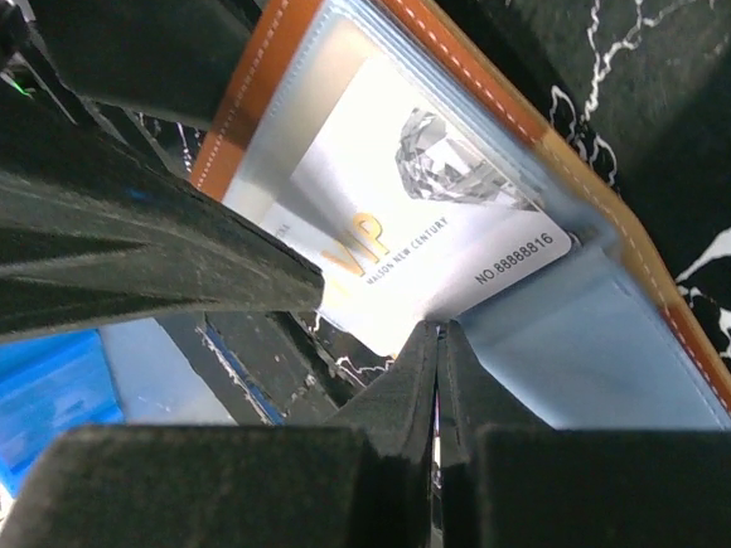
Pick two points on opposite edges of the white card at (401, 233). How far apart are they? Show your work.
Physical size ≈ 5.4 cm
Endpoints: (311, 144), (474, 304)
Size in the image = √((474 − 311)² + (304 − 144)²) = 228 px
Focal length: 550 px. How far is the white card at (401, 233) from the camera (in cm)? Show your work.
Depth = focal length × physical size / size in the image = 550 × 5.4 / 228 = 13.0 cm
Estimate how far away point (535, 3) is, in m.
0.104
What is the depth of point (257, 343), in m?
0.272
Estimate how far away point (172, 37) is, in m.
0.124
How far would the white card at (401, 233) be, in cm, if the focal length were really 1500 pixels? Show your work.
Depth = focal length × physical size / size in the image = 1500 × 5.4 / 228 = 35.5 cm
